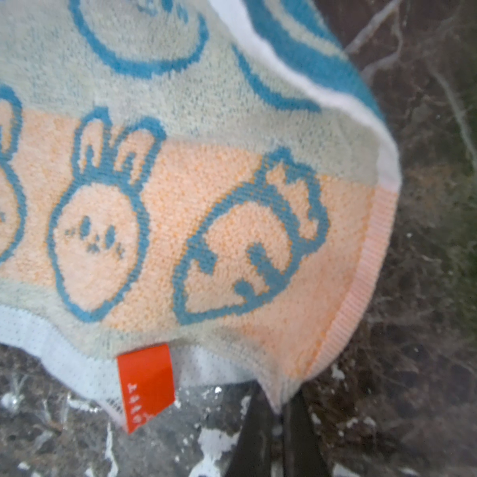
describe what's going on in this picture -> a gripper is at the corner of a towel with cartoon bunny and carrot drawings, over a dark marbled surface with white streaks.
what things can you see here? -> a patterned towel with a tag, dark gripper tips and a dark marbled surface.
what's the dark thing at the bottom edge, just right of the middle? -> the tips of the gripper
